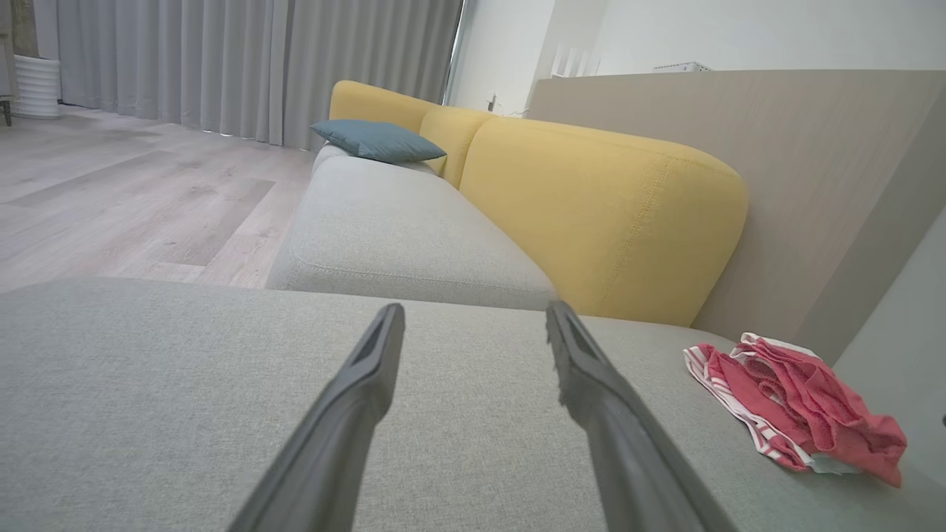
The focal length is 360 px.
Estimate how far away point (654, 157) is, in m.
0.690
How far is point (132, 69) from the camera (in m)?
2.734
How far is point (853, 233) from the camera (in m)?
0.604
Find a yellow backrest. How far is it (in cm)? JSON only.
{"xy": [618, 205], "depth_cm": 70.9}
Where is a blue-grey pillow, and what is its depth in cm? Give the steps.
Pixel: (379, 141)
Opposite edges: (311, 127), (446, 154)
Size in pixels = sqrt((446 - 311)^2 + (154 - 127)^2) = 138 px
Real size ≈ 66.0 cm
Distance = focal length * real size / size in pixels = 360 * 66.0 / 138 = 172.2 cm
